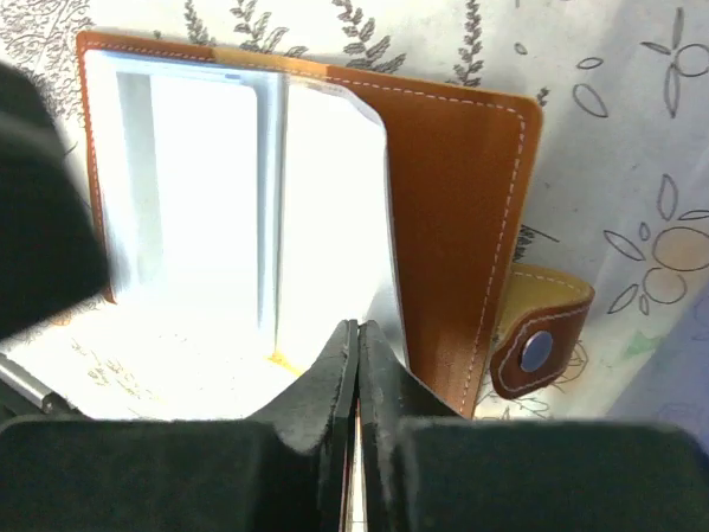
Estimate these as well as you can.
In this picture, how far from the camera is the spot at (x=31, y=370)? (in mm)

280 millimetres

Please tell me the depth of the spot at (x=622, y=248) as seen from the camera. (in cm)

12.4 centimetres

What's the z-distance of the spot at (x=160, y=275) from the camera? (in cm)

19.2 centimetres

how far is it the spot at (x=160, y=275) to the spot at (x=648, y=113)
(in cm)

16.3 centimetres

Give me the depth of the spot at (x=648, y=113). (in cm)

11.3 centimetres

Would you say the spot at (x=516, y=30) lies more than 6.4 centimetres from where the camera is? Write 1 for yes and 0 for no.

1

